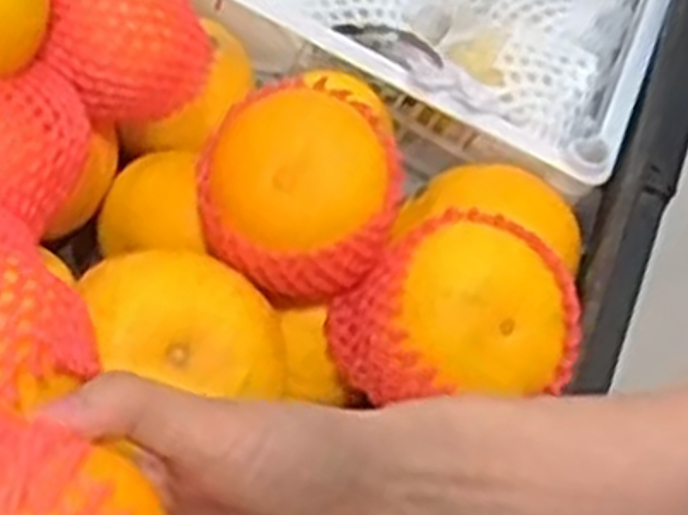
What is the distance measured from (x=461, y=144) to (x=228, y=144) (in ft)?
0.546

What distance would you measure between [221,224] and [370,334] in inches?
2.95

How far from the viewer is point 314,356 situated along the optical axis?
54.7 centimetres

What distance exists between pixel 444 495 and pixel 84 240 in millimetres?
283

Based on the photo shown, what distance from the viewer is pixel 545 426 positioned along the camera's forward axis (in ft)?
1.212

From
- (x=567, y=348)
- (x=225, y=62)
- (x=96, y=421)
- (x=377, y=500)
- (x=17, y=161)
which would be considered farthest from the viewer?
(x=225, y=62)

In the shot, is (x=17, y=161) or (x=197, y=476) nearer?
(x=197, y=476)

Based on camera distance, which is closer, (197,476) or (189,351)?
(197,476)

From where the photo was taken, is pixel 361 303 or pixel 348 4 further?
pixel 348 4

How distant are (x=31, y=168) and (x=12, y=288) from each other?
62 millimetres

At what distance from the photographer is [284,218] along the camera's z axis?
499 millimetres

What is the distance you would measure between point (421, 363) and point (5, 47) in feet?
0.677

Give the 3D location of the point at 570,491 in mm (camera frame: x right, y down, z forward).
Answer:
(65, 67, 363)

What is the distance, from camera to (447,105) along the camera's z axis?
0.605 m

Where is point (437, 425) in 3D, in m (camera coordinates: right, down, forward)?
(0.027, 0.048, 0.362)

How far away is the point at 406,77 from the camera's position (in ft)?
1.982

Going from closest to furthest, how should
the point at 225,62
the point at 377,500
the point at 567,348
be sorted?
the point at 377,500 → the point at 567,348 → the point at 225,62

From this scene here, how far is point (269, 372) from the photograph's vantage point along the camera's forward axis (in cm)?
50.0

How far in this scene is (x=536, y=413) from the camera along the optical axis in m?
0.372

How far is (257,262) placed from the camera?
1.658 feet

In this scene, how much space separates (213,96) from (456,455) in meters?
0.274

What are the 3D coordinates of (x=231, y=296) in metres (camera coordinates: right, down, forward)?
(-0.045, 0.016, 0.497)

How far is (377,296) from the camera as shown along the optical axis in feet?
1.677
